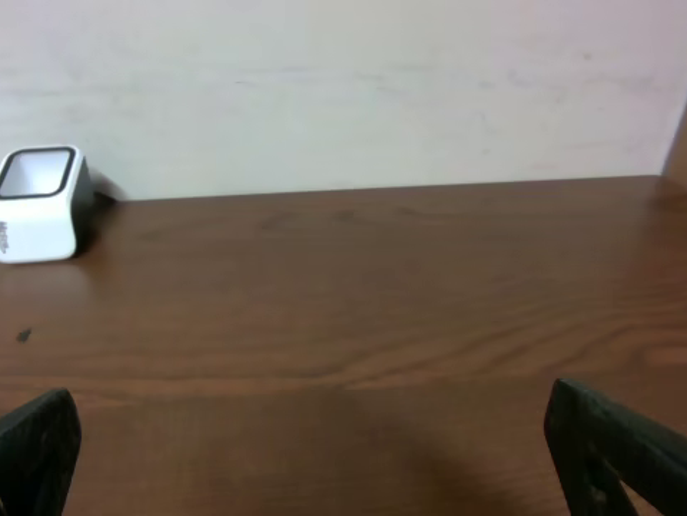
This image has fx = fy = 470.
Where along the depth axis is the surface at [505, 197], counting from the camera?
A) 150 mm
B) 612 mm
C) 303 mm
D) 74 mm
B
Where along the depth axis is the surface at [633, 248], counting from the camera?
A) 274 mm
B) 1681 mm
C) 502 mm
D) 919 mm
C
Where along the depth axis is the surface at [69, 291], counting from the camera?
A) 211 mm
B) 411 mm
B
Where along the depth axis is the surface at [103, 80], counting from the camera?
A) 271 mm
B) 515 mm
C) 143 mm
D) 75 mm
B
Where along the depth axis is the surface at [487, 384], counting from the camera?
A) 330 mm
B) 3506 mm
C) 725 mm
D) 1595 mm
A
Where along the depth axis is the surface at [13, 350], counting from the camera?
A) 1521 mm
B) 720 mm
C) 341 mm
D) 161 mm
C
